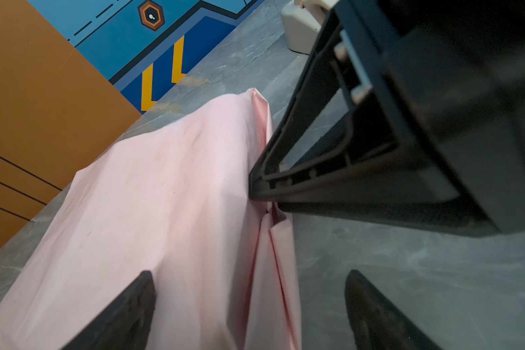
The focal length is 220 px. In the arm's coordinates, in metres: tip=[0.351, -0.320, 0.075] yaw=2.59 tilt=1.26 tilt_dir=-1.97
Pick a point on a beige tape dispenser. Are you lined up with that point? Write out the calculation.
Beige tape dispenser: at (299, 29)
Spot straight below the gripper: (249, 286)
Error right in the image ≈ 0.060 m
Error up in the image ≈ 0.272 m
Image right, in the arm's axes = (cos(yaw), sin(yaw)) = (cos(2.59), sin(2.59)) = (-0.852, 0.524)
Image up, in the arm's axes = (-sin(yaw), cos(yaw)) = (-0.524, -0.852)
Move = error right × image right + error up × image up = 0.060 × (-0.852, 0.524) + 0.272 × (-0.524, -0.852) = (-0.194, -0.200) m
New position = tip + move = (0.351, -0.320) + (-0.194, -0.200) = (0.157, -0.520) m
Distance to move = √((-0.194)² + (-0.200)²) = 0.279 m
Lined up (within 0.02 m)? 0.279 ≥ 0.02, so no
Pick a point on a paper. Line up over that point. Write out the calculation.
Paper: at (153, 209)
Spot straight below the gripper: (249, 286)
Error right in the image ≈ -0.056 m
Error up in the image ≈ 0.043 m
Image right, in the arm's axes = (cos(yaw), sin(yaw)) = (cos(2.59), sin(2.59)) = (-0.852, 0.524)
Image up, in the arm's axes = (-sin(yaw), cos(yaw)) = (-0.524, -0.852)
Move = error right × image right + error up × image up = -0.056 × (-0.852, 0.524) + 0.043 × (-0.524, -0.852) = (0.025, -0.066) m
New position = tip + move = (0.351, -0.320) + (0.025, -0.066) = (0.376, -0.386) m
Distance to move = √(0.025² + (-0.066)²) = 0.071 m
Already lined up (within 0.02 m)? 0.071 ≥ 0.02, so no
